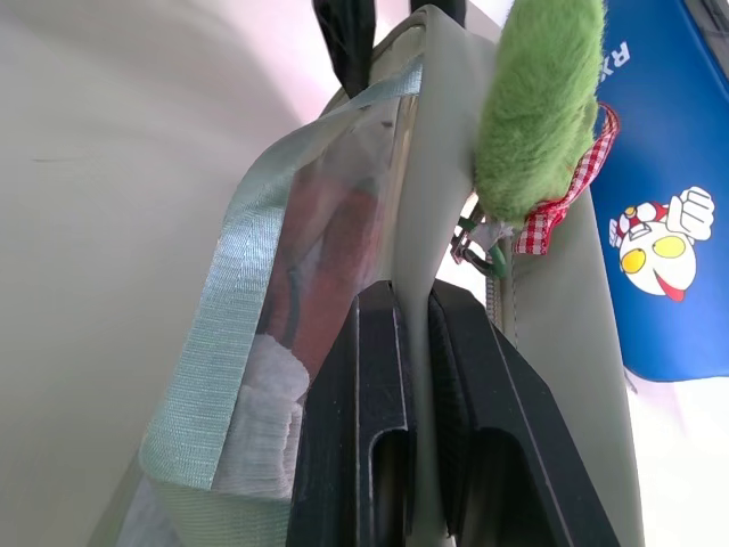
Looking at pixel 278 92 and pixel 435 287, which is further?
pixel 278 92

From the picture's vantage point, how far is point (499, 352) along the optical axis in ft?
0.217

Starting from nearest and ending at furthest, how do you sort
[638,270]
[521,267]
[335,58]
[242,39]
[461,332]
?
[461,332]
[521,267]
[335,58]
[242,39]
[638,270]

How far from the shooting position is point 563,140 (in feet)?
0.309

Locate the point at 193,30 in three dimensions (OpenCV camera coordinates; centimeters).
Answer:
(-10.5, -15.4, 28.2)

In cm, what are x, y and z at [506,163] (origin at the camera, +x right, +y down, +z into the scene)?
(3.2, -2.3, 9.6)

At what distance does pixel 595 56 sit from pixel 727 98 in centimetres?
38.9

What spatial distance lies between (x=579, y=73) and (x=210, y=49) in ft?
0.873

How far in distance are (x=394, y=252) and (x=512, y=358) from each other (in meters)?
0.029

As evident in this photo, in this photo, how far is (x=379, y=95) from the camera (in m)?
0.124

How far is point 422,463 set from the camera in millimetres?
66

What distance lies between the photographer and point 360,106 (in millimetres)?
134

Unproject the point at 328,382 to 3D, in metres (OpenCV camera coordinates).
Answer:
(-0.004, 0.015, 0.063)

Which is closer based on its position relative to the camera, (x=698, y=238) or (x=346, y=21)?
(x=346, y=21)

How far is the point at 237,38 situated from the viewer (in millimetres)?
303

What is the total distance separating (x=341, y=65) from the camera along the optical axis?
161 millimetres

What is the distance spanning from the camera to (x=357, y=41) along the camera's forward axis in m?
0.156

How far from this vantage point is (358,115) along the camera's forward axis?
0.140 metres

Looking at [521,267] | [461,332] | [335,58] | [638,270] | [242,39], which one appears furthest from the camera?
[638,270]

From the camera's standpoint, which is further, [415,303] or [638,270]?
[638,270]

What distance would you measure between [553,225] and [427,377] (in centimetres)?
6.6
